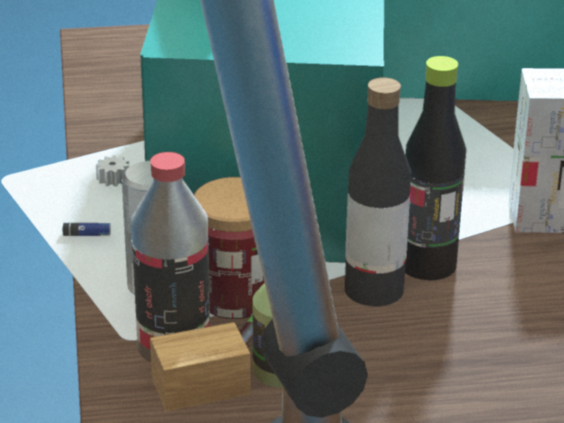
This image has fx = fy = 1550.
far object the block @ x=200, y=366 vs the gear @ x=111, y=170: The gear
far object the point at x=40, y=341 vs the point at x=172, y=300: The point at x=40, y=341
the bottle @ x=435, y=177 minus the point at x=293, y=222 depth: 1.2 feet
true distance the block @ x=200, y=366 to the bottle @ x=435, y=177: 1.0 feet
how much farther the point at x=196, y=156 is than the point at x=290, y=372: 1.0 feet
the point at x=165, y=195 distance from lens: 4.5 feet
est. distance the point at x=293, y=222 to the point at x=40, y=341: 5.7 feet
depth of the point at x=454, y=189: 5.0 feet
